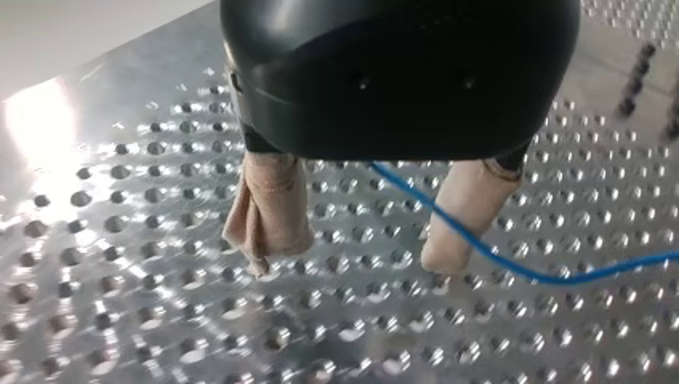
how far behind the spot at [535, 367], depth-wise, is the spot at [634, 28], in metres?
My estimate is 0.198 m.

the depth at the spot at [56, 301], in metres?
The camera is 0.168 m from the spot at [56, 301].

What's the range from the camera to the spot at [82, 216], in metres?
The depth is 0.192 m.

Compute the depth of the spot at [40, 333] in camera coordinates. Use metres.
The spot at [40, 333] sits about 0.160 m away.

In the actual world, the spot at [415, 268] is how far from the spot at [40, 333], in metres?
Straight line: 0.138 m.

